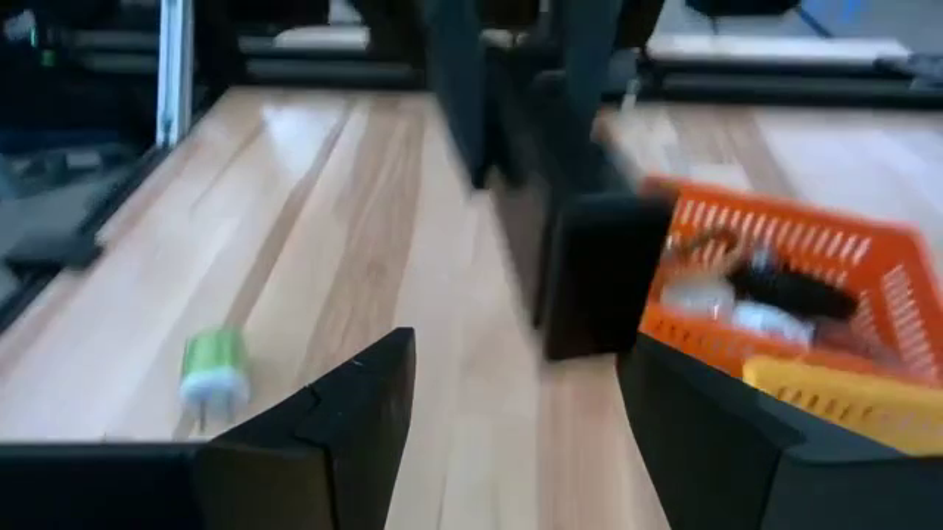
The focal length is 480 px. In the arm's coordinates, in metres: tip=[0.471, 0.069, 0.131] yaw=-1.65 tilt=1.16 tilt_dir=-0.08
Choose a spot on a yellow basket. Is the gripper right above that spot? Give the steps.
Yellow basket: at (889, 410)
Spot straight below the gripper: (519, 348)
Offset right in the picture: about 0.165 m
Offset up in the picture: about 0.038 m, ignoring height (the point only appears below the landing spot because of the viewpoint)
Picture right, in the arm's axes = (cos(yaw), sin(yaw)) = (cos(-1.65), sin(-1.65)) = (-0.079, -0.997)
Picture up, in the arm's axes = (-sin(yaw), cos(yaw)) = (0.997, -0.079)
Move = offset right * picture right + offset up * picture up = 0.165 * (-0.079, -0.997) + 0.038 * (0.997, -0.079) = (0.025, -0.168) m
Target = tip + move = (0.471, 0.069) + (0.025, -0.168) = (0.496, -0.099) m
Length of the move = sqrt(0.025^2 + (-0.168)^2) = 0.170 m
Lined up (within 0.02 m)? 0.170 >= 0.02, so no
